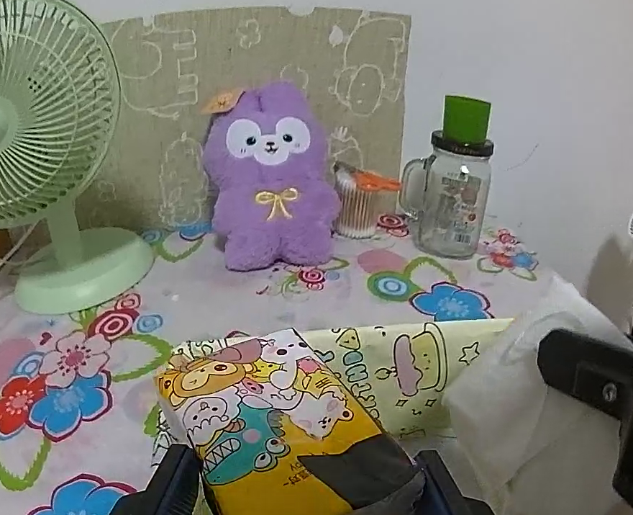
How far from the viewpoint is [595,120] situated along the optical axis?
60.6 cm

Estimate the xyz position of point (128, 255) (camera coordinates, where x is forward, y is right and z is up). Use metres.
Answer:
(0.455, -0.204, 0.008)

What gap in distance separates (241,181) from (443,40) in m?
0.331

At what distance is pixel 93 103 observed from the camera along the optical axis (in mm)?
310

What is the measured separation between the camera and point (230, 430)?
9.9 centimetres

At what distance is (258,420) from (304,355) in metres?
0.033

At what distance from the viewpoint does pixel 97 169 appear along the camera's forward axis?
1.156 feet

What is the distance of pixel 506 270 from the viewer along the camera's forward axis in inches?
19.33

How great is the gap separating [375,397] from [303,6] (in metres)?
0.458

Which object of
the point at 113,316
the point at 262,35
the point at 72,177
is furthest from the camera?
the point at 262,35

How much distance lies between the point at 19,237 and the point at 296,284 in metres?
0.412

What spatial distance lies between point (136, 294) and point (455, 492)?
40.5cm

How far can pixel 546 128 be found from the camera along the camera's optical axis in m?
0.603

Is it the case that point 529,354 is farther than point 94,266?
No

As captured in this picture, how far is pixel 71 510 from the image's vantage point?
8.27 inches

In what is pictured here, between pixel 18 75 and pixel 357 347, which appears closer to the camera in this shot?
pixel 357 347

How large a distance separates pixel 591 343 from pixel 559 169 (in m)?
0.642

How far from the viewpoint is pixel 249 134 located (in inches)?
18.22

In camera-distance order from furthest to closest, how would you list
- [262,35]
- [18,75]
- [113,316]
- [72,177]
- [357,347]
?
[262,35], [113,316], [72,177], [18,75], [357,347]

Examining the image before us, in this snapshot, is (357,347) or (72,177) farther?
(72,177)

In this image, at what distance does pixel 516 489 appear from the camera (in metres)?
0.125

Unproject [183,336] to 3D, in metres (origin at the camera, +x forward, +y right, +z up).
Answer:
(0.368, -0.115, -0.067)

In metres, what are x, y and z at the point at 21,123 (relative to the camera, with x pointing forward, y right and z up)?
(0.277, -0.222, 0.115)
